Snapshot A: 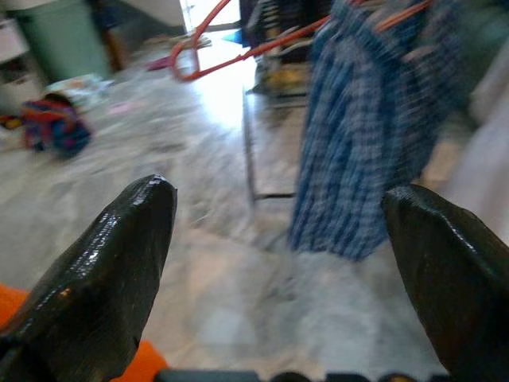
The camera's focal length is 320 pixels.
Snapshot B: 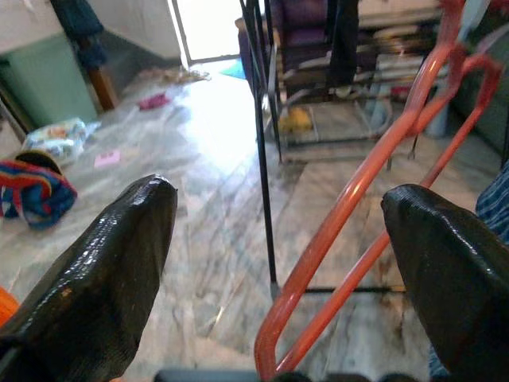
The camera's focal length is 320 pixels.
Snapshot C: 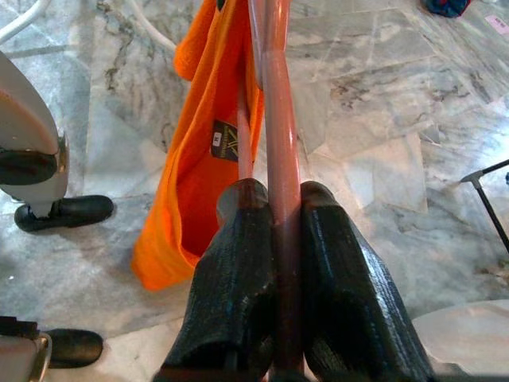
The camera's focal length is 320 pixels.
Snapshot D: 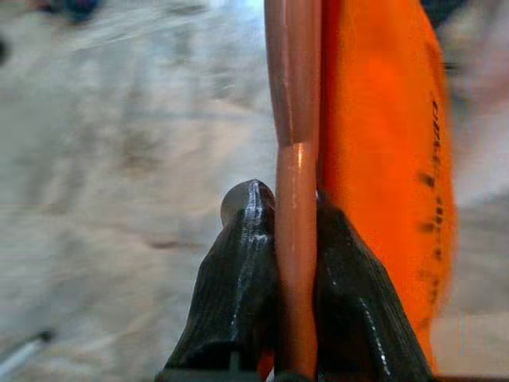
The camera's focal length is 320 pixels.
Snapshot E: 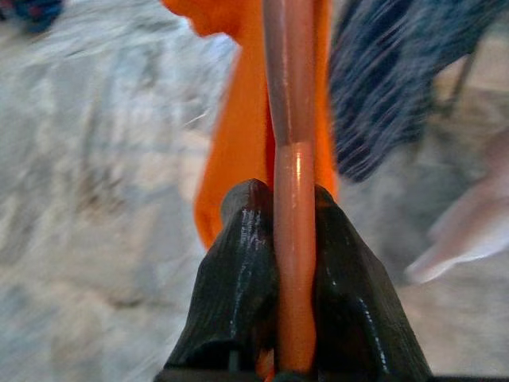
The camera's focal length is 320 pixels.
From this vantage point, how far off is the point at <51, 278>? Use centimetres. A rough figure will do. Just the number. 78
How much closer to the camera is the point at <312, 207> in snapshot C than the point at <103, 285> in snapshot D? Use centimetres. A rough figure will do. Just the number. 73
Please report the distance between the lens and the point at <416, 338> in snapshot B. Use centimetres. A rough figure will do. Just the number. 76
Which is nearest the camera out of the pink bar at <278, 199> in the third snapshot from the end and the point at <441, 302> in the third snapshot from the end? pink bar at <278, 199> in the third snapshot from the end
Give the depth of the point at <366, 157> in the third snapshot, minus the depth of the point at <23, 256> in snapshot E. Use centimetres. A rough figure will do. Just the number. 23
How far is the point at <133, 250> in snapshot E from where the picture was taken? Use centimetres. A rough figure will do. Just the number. 79
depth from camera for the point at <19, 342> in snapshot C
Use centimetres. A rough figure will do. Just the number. 34
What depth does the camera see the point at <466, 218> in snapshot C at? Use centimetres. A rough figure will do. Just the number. 106
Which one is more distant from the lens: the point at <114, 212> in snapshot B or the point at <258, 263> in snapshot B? point at <258, 263> in snapshot B
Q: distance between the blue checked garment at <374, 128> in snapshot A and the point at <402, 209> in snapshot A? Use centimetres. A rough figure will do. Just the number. 34
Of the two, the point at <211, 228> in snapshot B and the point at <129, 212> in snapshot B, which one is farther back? point at <211, 228> in snapshot B
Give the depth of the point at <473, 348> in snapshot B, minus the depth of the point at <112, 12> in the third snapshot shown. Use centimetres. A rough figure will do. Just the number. -92
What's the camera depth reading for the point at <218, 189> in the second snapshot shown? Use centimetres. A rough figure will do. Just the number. 129
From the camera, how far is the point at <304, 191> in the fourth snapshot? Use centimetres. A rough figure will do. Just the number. 6
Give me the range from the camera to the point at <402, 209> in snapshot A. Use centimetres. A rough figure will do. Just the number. 9
